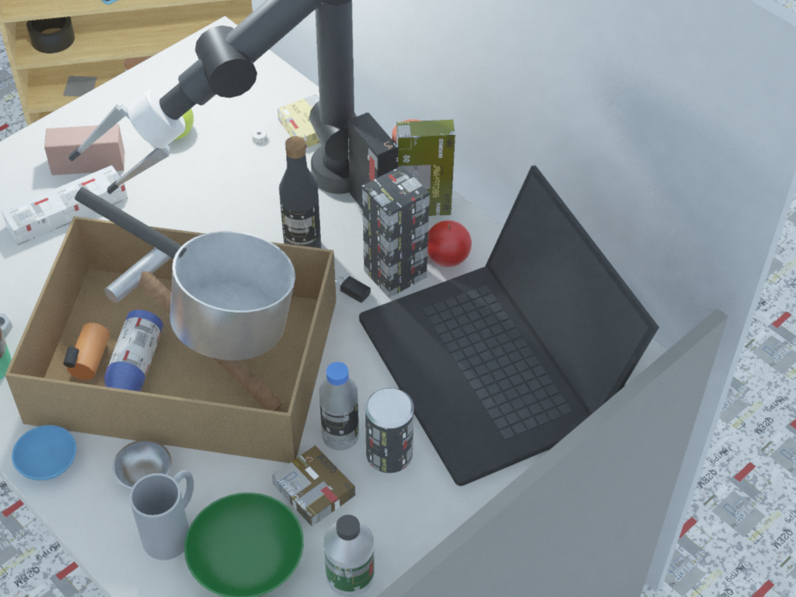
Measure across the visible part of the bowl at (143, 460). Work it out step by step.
Actual span ≈ 8.1 cm
Endpoints: (113, 473), (167, 451)
Span in the image = √((167 - 113)² + (473 - 451)²) = 58 px
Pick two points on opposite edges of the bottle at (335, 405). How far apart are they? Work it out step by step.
Actual span ≈ 5.1 cm
Endpoints: (320, 407), (358, 404)
Span in the image = √((358 - 320)² + (407 - 404)²) = 38 px
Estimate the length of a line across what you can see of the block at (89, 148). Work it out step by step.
Actual span ≈ 12.7 cm
Endpoints: (45, 152), (123, 146)
Span in the image = √((123 - 45)² + (152 - 146)²) = 78 px
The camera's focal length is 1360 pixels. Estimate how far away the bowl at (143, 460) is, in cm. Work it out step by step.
Depth = focal length · actual span / span in the image = 1360 · 8.1 / 58 = 189.9 cm
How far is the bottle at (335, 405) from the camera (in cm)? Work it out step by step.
Depth = focal length · actual span / span in the image = 1360 · 5.1 / 38 = 182.5 cm
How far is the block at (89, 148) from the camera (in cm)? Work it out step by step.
Depth = focal length · actual span / span in the image = 1360 · 12.7 / 78 = 221.4 cm
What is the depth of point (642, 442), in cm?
197.4
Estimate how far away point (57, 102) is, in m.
3.12
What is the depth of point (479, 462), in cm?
190.4
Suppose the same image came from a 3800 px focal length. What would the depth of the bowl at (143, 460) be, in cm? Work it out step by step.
Depth = focal length · actual span / span in the image = 3800 · 8.1 / 58 = 530.7 cm
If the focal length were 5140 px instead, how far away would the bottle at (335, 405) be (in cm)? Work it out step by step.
Depth = focal length · actual span / span in the image = 5140 · 5.1 / 38 = 689.8 cm
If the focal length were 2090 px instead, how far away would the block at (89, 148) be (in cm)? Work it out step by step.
Depth = focal length · actual span / span in the image = 2090 · 12.7 / 78 = 340.3 cm
